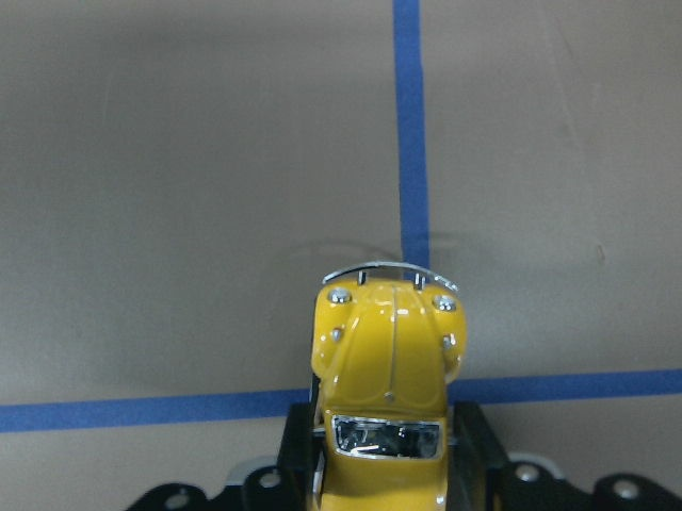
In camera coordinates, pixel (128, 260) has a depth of 0.179 meters.
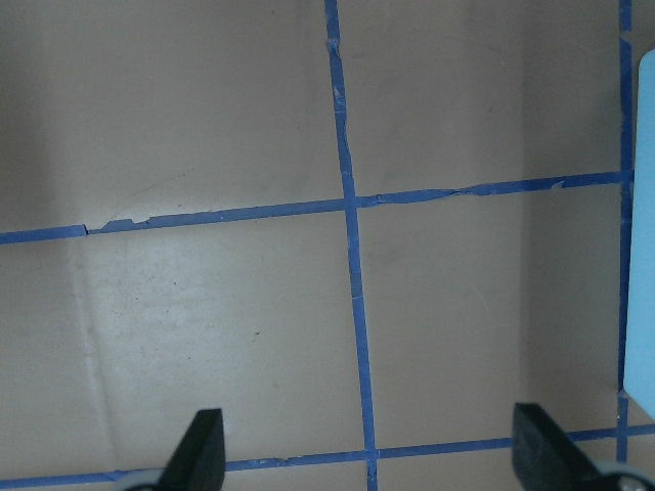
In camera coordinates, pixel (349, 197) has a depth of 0.408 meters.
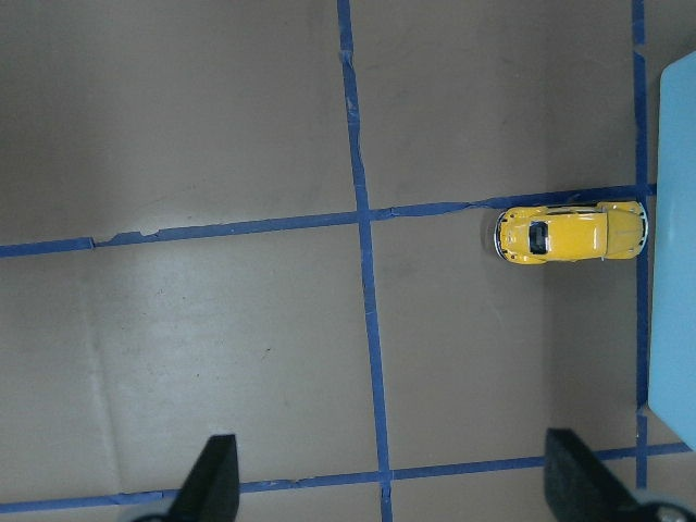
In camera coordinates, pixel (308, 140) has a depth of 0.417 meters.
